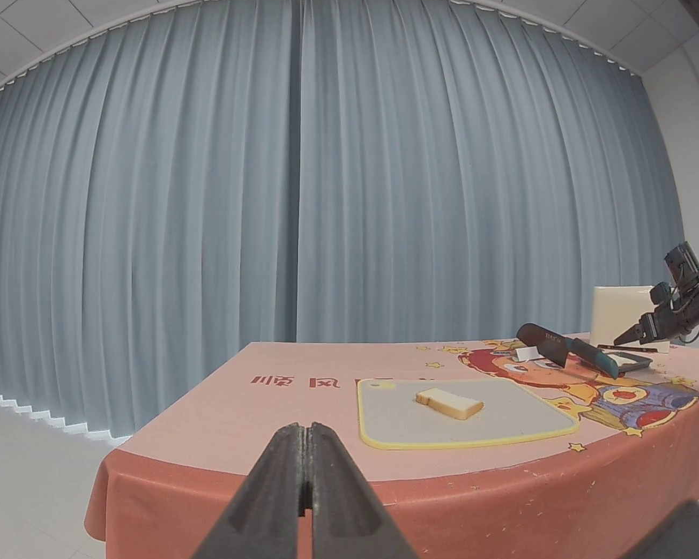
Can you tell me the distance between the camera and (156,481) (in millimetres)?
154

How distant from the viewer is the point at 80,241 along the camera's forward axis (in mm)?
1116

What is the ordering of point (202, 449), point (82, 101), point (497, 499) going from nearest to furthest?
point (497, 499), point (202, 449), point (82, 101)

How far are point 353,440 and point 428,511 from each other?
10.6cm

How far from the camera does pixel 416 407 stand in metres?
0.336

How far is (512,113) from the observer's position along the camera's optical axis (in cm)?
140.7

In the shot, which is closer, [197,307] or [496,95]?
[197,307]

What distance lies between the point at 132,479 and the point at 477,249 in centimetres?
146.2

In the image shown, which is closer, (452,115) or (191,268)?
(191,268)

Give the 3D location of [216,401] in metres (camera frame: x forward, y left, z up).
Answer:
(0.326, 0.173, -0.165)

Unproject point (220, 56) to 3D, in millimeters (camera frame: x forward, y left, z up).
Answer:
(1213, 665, 1279)

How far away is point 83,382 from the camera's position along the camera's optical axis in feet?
3.610

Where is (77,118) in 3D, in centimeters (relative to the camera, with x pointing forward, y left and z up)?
(111.0, 167.2, 108.1)

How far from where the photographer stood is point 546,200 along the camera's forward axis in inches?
55.40

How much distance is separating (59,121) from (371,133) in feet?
6.720

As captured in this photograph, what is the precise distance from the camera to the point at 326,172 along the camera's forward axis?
1282mm

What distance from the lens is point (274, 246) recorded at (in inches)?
47.30

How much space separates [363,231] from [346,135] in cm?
47.5

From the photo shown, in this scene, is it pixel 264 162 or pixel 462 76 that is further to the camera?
pixel 462 76

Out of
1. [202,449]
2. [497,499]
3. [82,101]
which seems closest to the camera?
[497,499]

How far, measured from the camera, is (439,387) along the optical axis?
41.5 cm

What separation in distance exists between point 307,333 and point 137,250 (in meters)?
0.978

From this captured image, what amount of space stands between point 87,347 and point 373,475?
1761 millimetres
